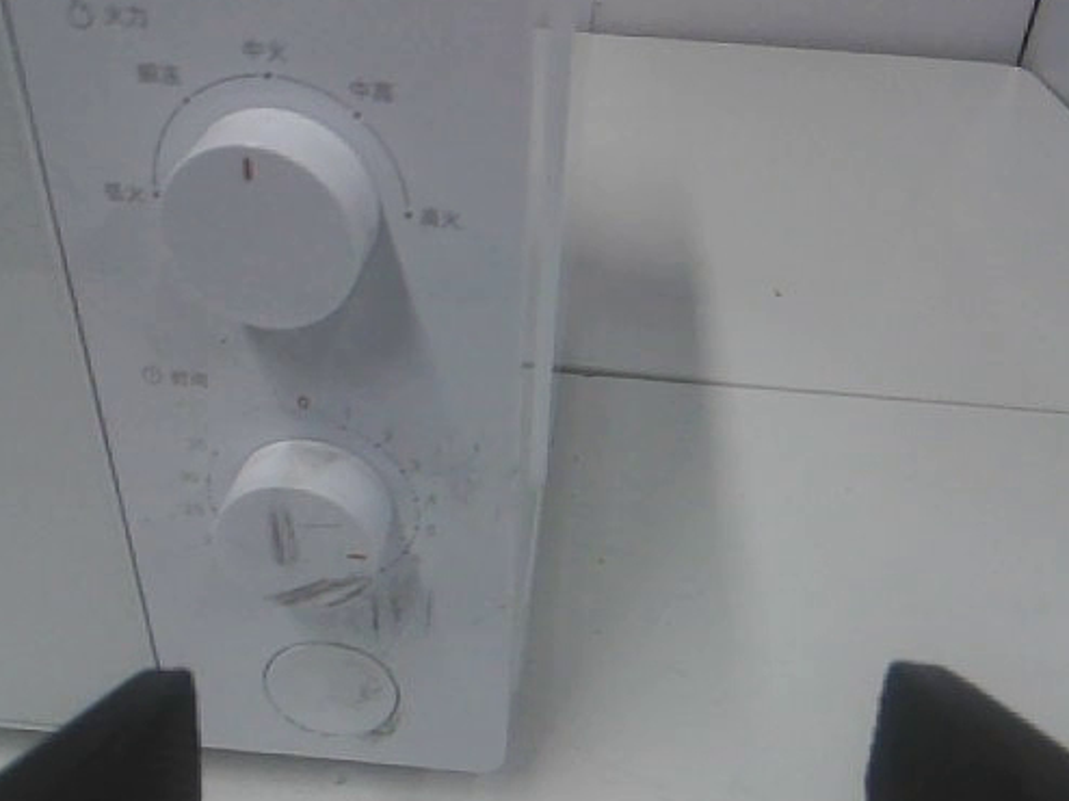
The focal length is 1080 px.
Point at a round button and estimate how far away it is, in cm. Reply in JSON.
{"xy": [332, 689], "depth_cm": 28.5}
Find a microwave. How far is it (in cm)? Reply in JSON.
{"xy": [202, 256], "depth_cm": 19.7}
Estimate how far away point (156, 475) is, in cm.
24.8
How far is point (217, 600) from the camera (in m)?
0.269
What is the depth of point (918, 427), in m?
0.491
